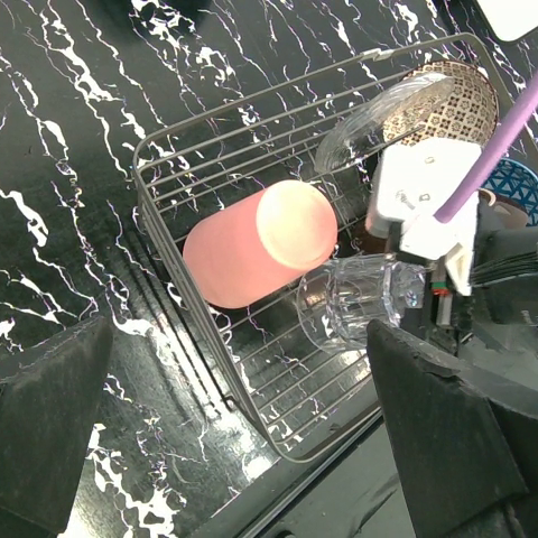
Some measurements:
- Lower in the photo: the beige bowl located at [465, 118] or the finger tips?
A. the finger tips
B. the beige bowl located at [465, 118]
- A.
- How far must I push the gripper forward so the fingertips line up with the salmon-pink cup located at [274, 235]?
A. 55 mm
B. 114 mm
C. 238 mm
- B.
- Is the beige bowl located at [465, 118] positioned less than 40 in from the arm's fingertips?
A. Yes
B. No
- A.
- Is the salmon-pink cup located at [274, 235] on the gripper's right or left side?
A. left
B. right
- B.
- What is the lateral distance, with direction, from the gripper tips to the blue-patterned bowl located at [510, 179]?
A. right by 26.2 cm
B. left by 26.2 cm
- A.
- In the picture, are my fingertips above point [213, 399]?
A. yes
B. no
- A.
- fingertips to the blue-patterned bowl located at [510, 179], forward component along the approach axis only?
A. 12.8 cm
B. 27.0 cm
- B.
